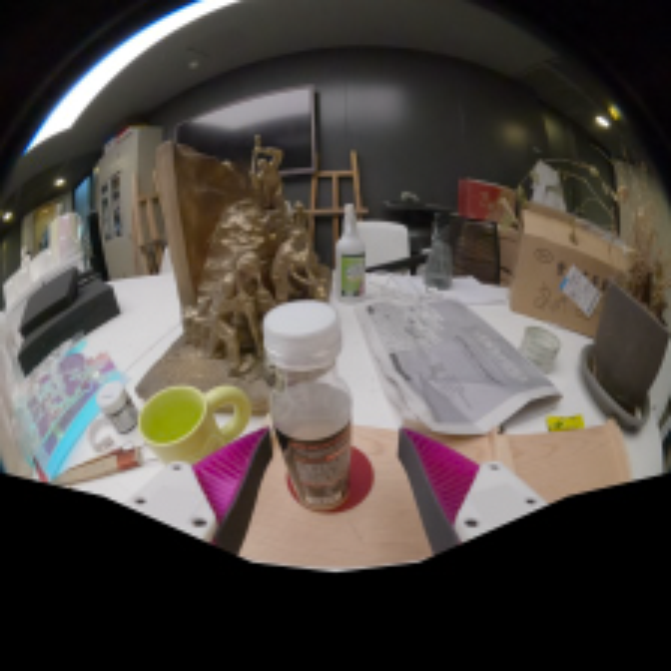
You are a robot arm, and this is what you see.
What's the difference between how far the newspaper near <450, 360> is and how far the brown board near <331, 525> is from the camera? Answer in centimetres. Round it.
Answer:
20
